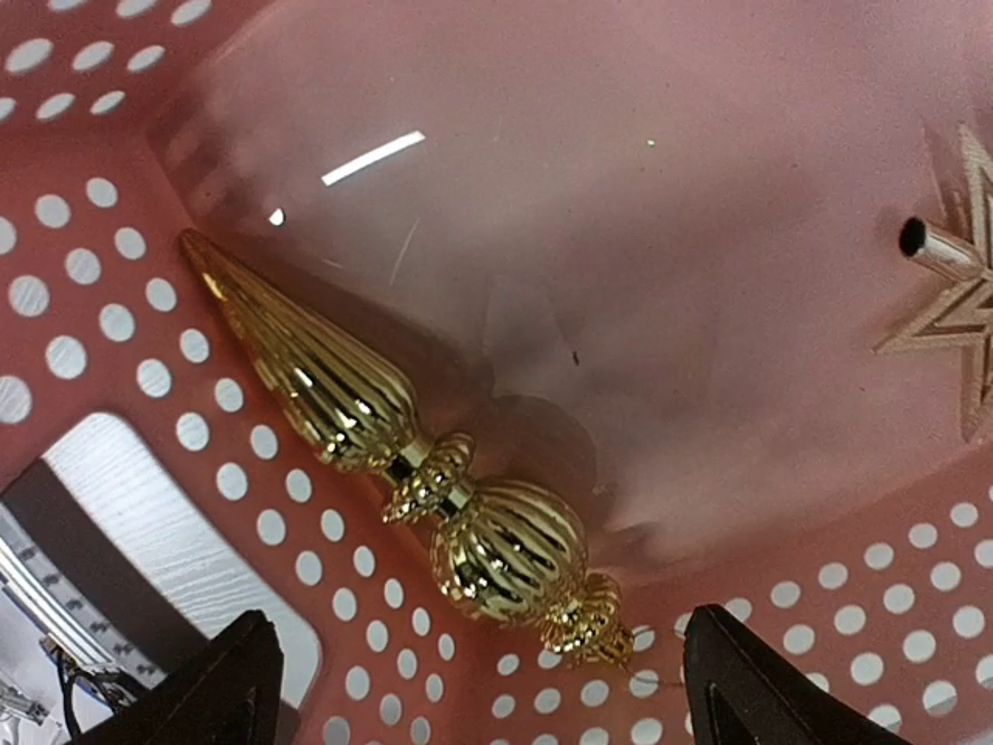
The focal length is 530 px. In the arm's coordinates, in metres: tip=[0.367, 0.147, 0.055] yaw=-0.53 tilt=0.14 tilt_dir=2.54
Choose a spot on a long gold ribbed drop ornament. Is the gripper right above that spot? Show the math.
Long gold ribbed drop ornament: pixel (508, 544)
Going straight down, the gripper lands at: (498, 543)
Error right in the picture ≈ 0.002 m
Error up in the picture ≈ -0.001 m
Picture right, in the arm's axes = (cos(yaw), sin(yaw)) = (cos(-0.53), sin(-0.53)) = (0.863, -0.506)
Picture up, in the arm's axes = (-sin(yaw), cos(yaw)) = (0.506, 0.863)
Move = error right × picture right + error up × picture up = 0.002 × (0.863, -0.506) + (-0.001) × (0.506, 0.863) = (0.001, -0.002) m
New position = tip + move = (0.367, 0.147) + (0.001, -0.002) = (0.368, 0.145) m
Distance to move = √(0.001² + (-0.002)²) = 0.002 m
Lined up (within 0.02 m)? 0.002 < 0.02, so yes
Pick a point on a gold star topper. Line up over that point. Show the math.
Gold star topper: pixel (936, 329)
Going straight down, the gripper lands at: (498, 543)
Error right in the picture ≈ 0.111 m
Error up in the picture ≈ 0.051 m
Picture right, in the arm's axes = (cos(yaw), sin(yaw)) = (cos(-0.53), sin(-0.53)) = (0.863, -0.506)
Picture up, in the arm's axes = (-sin(yaw), cos(yaw)) = (0.506, 0.863)
Move = error right × picture right + error up × picture up = 0.111 × (0.863, -0.506) + 0.051 × (0.506, 0.863) = (0.122, -0.012) m
New position = tip + move = (0.367, 0.147) + (0.122, -0.012) = (0.489, 0.135) m
Distance to move = √(0.122² + (-0.012)²) = 0.123 m
Lined up before moving (within 0.02 m)? 0.123 ≥ 0.02, so no
